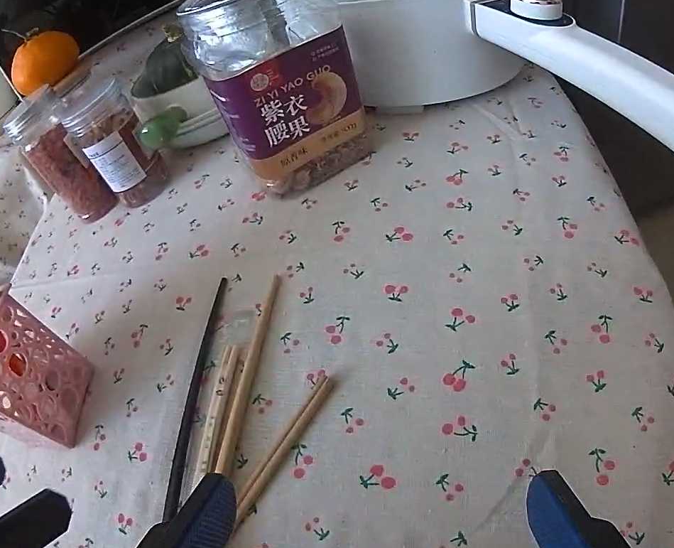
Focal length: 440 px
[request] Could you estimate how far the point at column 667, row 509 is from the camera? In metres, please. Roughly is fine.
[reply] 0.14
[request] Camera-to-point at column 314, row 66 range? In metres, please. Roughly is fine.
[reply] 0.27
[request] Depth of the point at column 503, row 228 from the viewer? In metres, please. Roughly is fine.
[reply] 0.27
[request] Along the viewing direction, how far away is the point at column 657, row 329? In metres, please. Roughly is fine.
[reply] 0.20
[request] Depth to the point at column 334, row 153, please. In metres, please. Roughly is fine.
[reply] 0.32
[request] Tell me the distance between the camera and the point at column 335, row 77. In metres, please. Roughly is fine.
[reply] 0.28
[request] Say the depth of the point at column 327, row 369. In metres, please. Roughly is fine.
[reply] 0.24
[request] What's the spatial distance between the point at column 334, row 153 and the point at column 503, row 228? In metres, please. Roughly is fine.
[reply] 0.14
